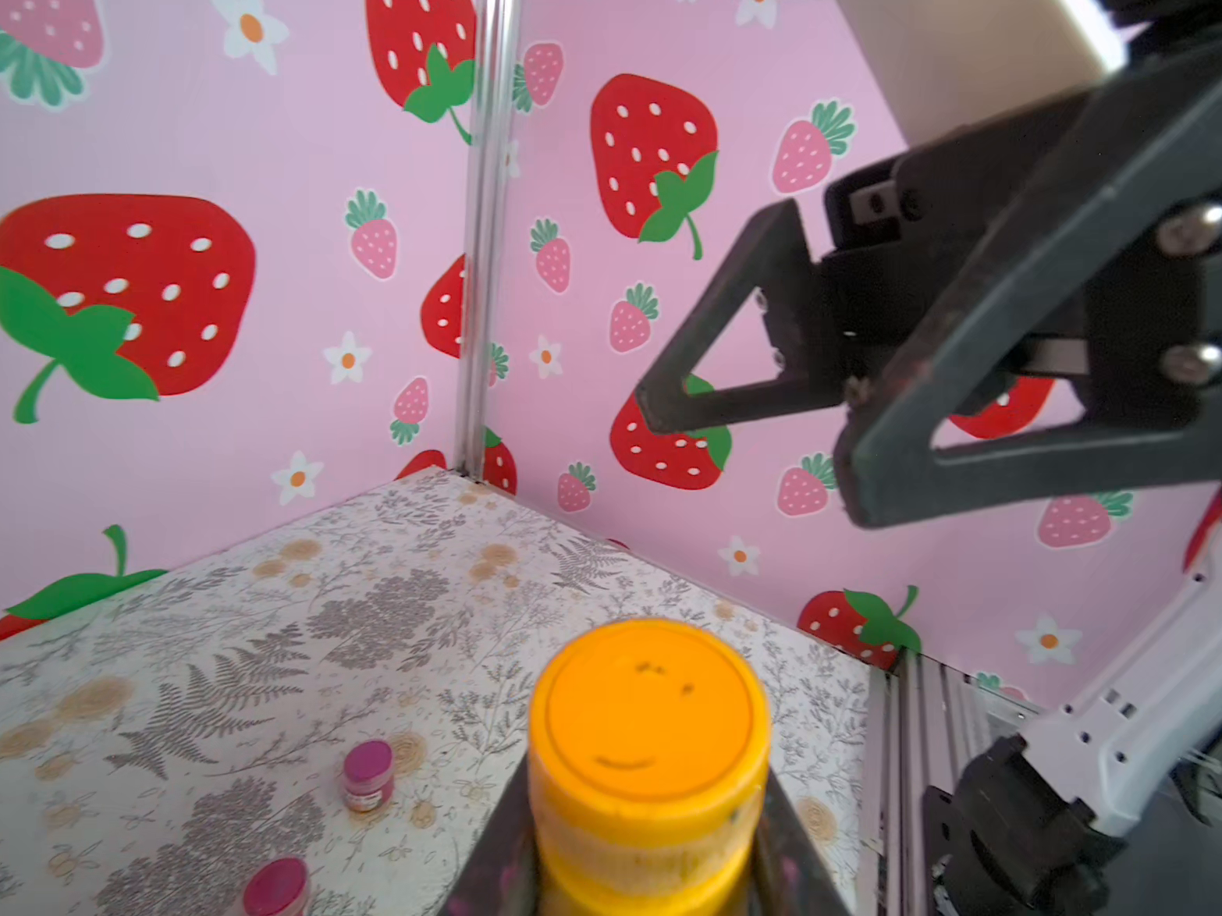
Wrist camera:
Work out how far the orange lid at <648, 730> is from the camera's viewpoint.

That's 66 mm.

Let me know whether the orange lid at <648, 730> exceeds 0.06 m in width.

no

